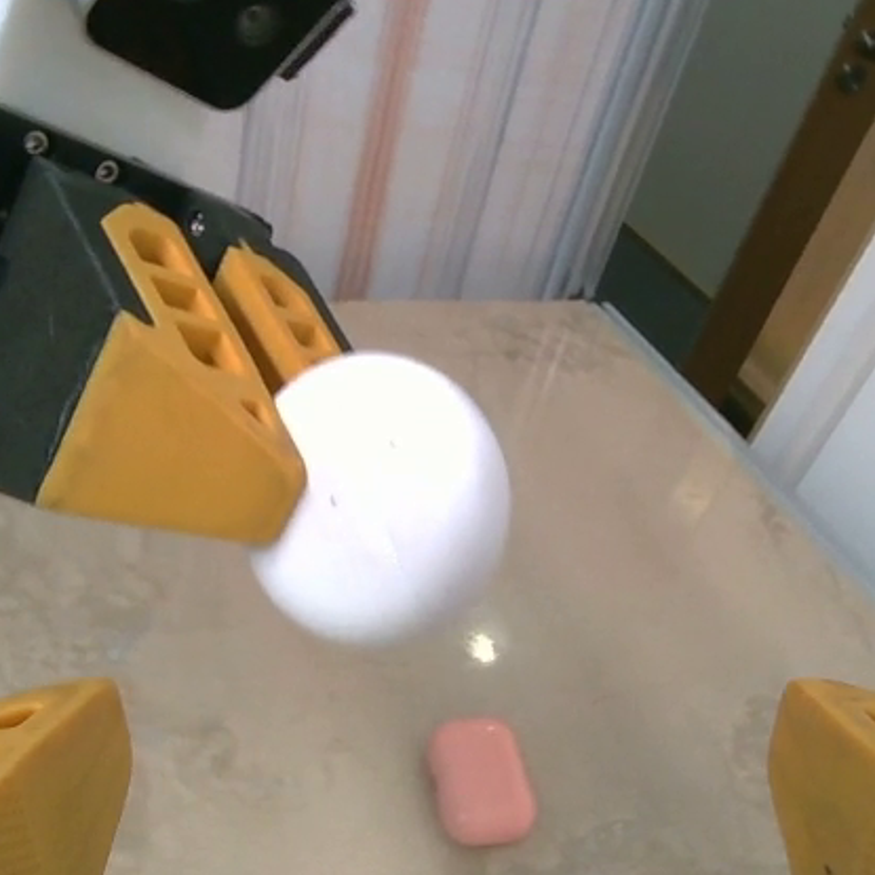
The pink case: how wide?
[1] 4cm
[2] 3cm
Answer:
1
